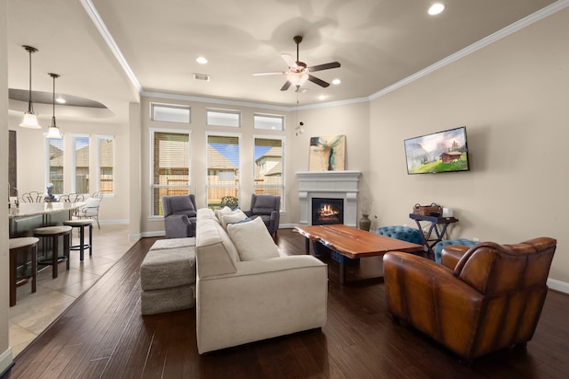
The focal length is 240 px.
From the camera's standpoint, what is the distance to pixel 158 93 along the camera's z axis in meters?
5.71

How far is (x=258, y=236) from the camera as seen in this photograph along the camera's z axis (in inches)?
86.0

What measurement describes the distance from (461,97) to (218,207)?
5.47 metres

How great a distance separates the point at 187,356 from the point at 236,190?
4.84m

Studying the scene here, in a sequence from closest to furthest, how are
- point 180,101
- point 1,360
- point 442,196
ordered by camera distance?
point 1,360, point 442,196, point 180,101

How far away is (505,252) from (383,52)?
3.62m

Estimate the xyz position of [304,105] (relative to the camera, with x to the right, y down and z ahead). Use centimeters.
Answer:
(53, -228, 657)

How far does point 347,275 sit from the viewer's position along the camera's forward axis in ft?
10.8

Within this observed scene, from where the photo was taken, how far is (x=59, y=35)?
2969mm

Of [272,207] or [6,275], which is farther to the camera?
[272,207]

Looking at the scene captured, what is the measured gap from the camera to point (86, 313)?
237 centimetres

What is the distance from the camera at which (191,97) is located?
595cm

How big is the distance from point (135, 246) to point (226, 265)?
400 cm

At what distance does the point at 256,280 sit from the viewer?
1.79 metres

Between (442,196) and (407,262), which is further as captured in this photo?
(442,196)

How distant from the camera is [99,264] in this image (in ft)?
12.4

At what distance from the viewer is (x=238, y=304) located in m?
1.74

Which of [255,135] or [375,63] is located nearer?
[375,63]

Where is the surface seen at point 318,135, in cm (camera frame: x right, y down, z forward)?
(89, -143, 646)

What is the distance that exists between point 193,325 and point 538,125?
4541 millimetres

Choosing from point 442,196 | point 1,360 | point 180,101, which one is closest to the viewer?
point 1,360

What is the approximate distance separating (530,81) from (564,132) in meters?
0.79

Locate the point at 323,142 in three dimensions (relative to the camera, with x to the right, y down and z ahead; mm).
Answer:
(1018, -1238, 6348)
